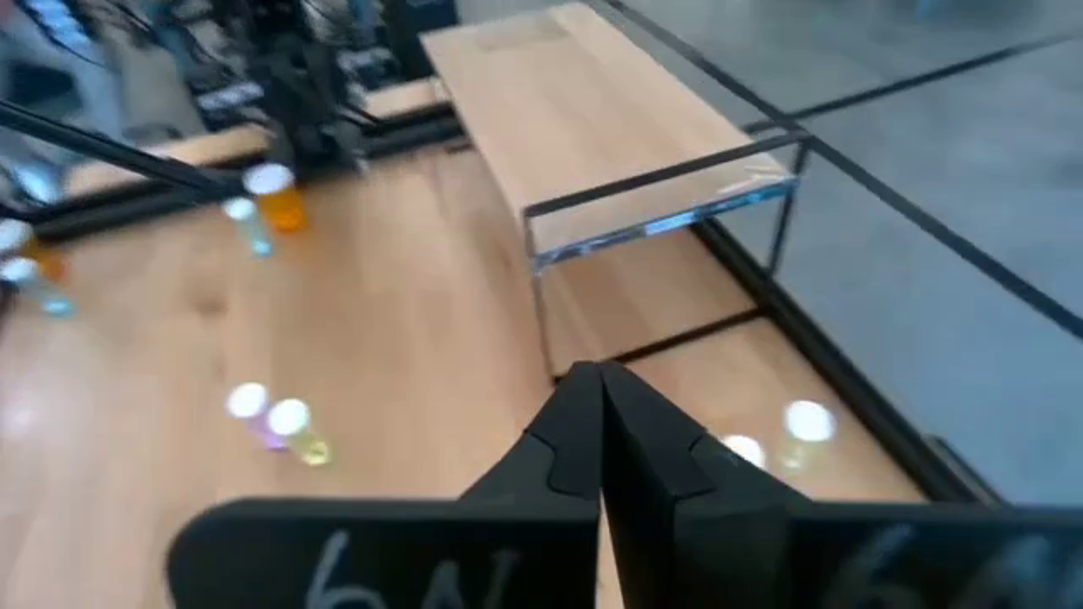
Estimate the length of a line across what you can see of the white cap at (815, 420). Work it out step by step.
Physical size ≈ 3.2 cm
Endpoints: (786, 420), (835, 420)
Size in the image = 835 − 786 = 49 px
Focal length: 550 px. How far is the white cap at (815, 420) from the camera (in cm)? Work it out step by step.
Depth = focal length × physical size ÷ size in the image = 550 × 3.2 ÷ 49 = 35.9 cm
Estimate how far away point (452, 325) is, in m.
0.519
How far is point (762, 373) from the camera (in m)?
0.448
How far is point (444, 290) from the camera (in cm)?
55.2
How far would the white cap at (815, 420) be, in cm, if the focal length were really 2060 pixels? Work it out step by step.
Depth = focal length × physical size ÷ size in the image = 2060 × 3.2 ÷ 49 = 134.5 cm
